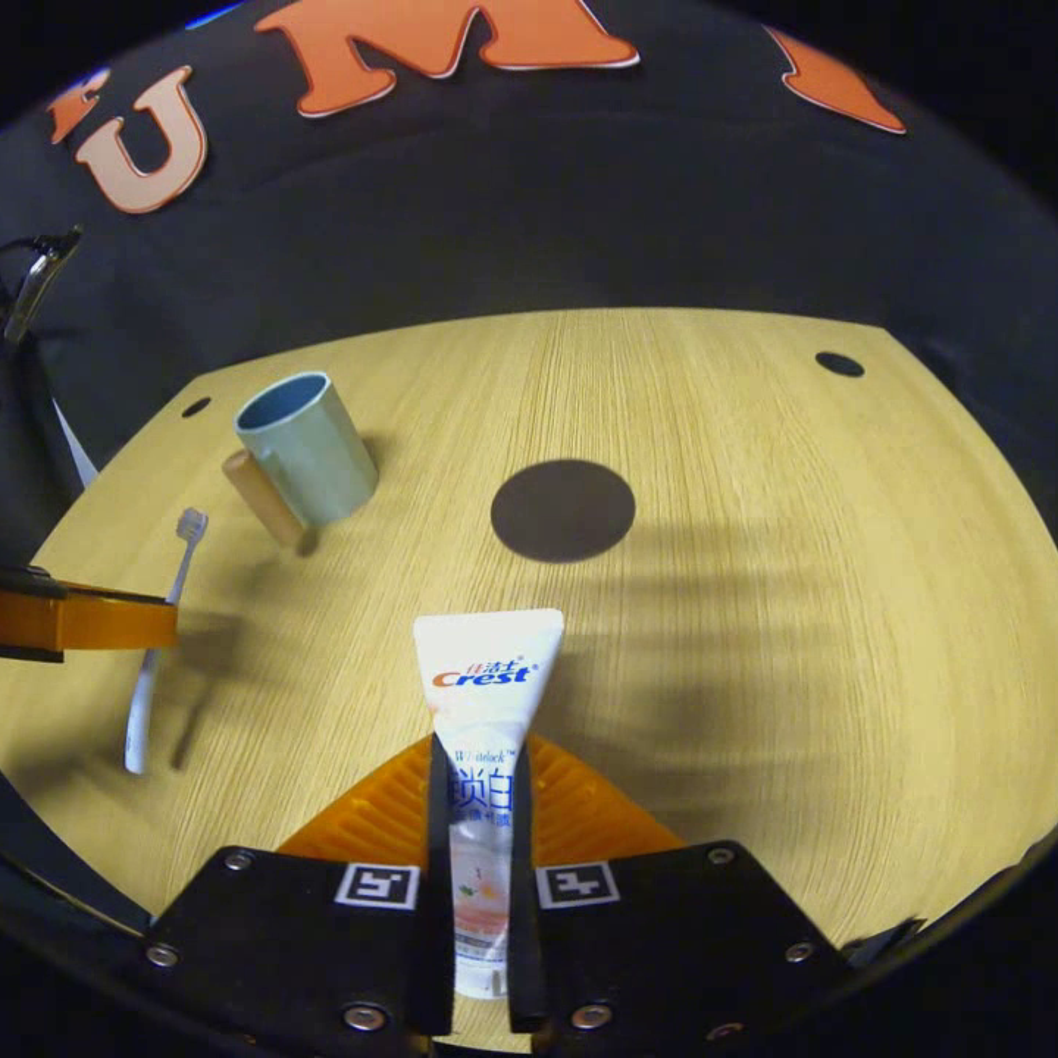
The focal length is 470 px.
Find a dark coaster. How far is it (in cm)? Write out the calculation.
Position in the image: (563, 510)
Opposite edges: (491, 512), (635, 512)
Apparent size = 635 - 491 = 144 px
True size: about 10.1 cm
Depth = focal length * true size / apparent size = 470 * 10.1 / 144 = 33.0 cm
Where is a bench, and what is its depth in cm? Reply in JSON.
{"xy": [848, 619], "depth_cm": 20.8}
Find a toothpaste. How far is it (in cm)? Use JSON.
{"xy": [482, 706], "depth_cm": 13.2}
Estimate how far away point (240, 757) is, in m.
0.246
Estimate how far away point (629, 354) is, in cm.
42.0
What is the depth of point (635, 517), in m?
0.299
